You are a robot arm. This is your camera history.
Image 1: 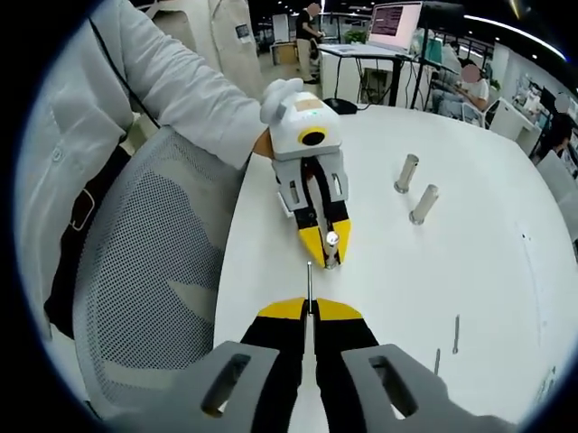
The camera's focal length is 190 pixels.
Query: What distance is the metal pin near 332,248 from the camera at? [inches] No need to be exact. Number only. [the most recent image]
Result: 7
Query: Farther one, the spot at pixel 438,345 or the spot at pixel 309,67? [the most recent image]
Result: spot at pixel 309,67
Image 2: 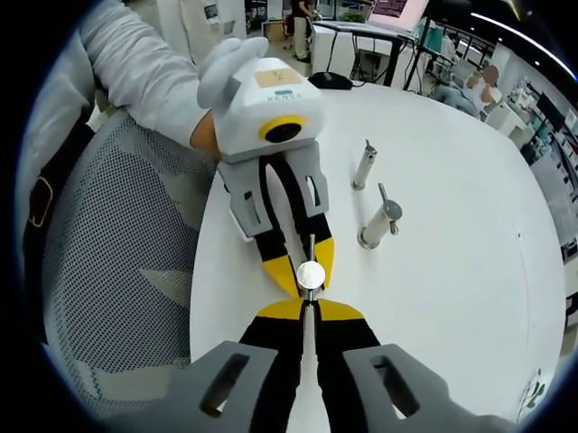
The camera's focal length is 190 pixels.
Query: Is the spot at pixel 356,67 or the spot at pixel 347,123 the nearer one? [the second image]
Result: spot at pixel 347,123
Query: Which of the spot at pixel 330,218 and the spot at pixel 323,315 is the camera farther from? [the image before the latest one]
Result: spot at pixel 330,218
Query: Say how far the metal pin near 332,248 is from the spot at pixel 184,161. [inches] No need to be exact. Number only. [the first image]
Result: 10
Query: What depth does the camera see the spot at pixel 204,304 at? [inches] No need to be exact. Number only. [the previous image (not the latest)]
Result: 9
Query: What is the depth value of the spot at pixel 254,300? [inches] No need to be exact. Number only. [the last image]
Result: 7
